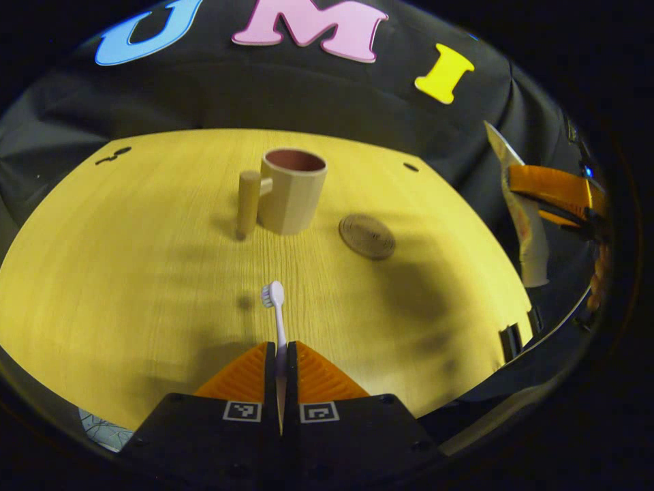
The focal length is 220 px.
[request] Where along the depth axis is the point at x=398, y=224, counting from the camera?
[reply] 0.363 m
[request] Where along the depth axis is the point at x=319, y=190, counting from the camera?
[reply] 0.245 m
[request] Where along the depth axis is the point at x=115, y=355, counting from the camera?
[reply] 0.104 m
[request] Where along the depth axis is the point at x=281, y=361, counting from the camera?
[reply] 0.114 m
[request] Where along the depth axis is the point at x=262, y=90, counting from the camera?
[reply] 0.404 m
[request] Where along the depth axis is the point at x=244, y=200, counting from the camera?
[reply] 0.196 m
